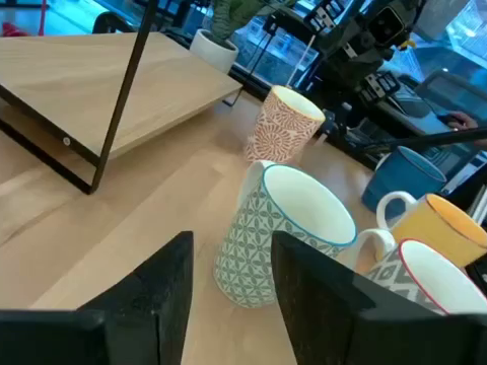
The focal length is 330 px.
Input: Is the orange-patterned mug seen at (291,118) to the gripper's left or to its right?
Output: Right for the orange-patterned mug seen at (291,118).
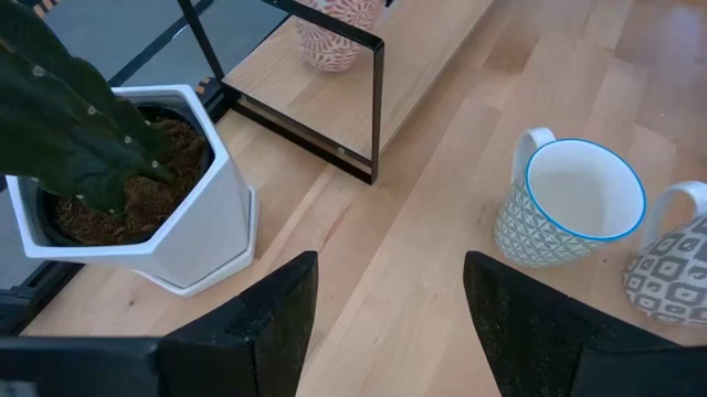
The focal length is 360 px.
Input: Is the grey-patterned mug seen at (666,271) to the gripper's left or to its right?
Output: Right for the grey-patterned mug seen at (666,271).
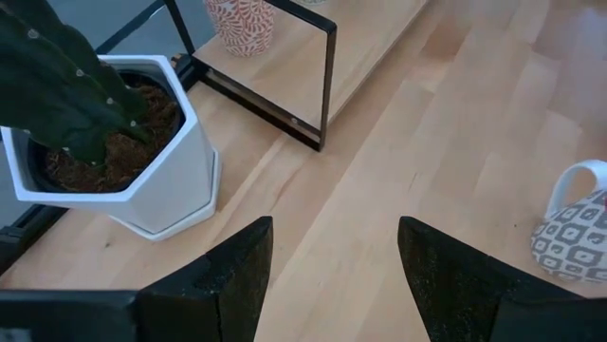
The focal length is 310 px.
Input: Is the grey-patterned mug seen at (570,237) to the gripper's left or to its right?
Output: Right for the grey-patterned mug seen at (570,237).
